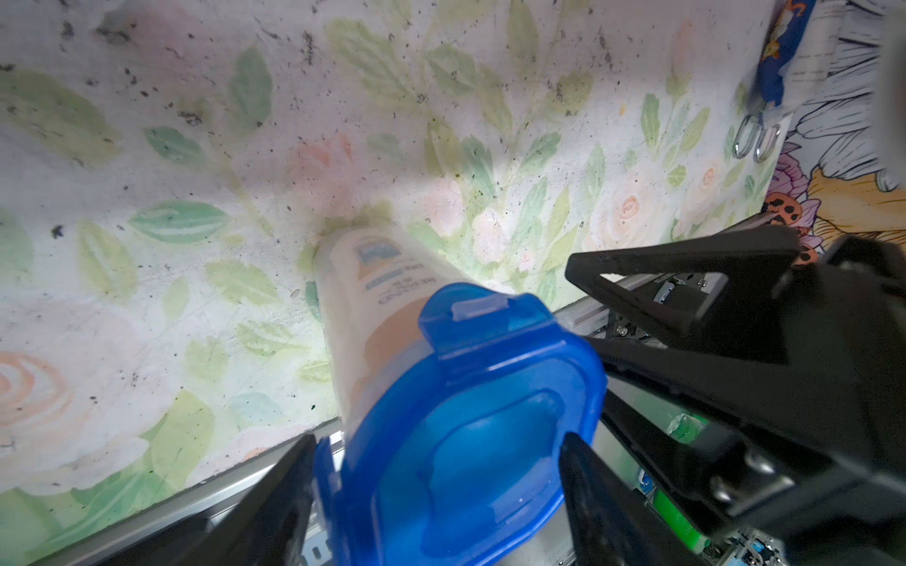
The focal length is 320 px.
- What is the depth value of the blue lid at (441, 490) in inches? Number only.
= 3.6
